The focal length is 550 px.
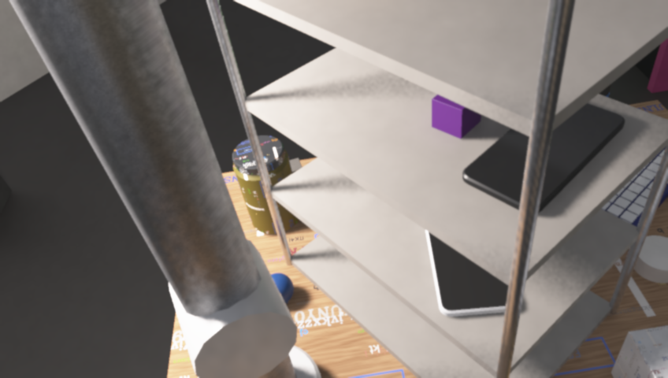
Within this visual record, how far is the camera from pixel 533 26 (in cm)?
36.5

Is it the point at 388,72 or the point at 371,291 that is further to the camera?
the point at 371,291

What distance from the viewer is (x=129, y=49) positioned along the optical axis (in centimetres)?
29.6

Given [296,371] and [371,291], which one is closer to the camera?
[296,371]

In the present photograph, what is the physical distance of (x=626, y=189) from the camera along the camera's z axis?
789mm

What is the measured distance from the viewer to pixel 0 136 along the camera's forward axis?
252.4 centimetres

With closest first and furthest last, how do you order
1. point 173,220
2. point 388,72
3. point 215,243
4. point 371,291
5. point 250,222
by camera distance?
point 173,220
point 215,243
point 388,72
point 371,291
point 250,222

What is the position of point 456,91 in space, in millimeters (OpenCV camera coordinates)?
(73, -58, 327)

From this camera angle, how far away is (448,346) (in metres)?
0.651

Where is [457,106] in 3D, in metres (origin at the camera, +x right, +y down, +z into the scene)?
(0.109, -0.073, 0.484)

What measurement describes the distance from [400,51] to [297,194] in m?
0.341

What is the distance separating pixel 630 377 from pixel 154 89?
0.545 m

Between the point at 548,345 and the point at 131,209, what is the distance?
49.5cm

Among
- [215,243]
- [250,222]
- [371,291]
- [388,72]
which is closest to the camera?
[215,243]

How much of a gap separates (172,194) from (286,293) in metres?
0.381

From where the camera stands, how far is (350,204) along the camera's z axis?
65.3 centimetres

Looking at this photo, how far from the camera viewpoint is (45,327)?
1.685 meters

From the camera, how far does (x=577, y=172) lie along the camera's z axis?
0.446m

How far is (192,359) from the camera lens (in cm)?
45.9

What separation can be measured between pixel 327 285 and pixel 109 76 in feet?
1.618

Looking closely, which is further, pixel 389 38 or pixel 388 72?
pixel 388 72

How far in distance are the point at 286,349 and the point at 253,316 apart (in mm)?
67

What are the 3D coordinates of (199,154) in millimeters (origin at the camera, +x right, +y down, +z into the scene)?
(-90, -23, 365)
